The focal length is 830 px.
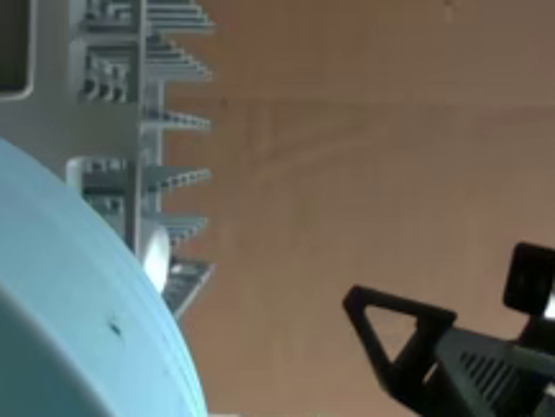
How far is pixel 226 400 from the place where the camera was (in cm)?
107.5

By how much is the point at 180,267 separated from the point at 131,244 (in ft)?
1.328

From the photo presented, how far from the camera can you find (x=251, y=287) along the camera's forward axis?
3.467 ft

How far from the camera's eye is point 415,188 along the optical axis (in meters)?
1.040

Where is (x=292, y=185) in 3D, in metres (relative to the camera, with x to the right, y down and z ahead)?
(0.016, -0.028, 1.042)

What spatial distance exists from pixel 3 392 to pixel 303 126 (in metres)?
0.928

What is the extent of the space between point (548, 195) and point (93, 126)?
70.2cm

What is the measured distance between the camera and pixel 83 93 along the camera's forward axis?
49.2 cm

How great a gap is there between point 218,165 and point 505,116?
0.350 meters

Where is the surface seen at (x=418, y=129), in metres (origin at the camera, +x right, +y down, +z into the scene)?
(0.168, -0.095, 1.033)

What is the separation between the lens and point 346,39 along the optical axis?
1022mm

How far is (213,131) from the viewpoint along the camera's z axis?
3.395 feet

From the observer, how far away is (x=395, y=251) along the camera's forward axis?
1049mm

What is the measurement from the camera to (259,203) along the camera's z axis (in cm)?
104.5

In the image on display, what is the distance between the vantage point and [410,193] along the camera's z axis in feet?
3.416

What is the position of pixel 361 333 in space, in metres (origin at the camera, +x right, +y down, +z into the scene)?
(0.051, 0.078, 0.522)
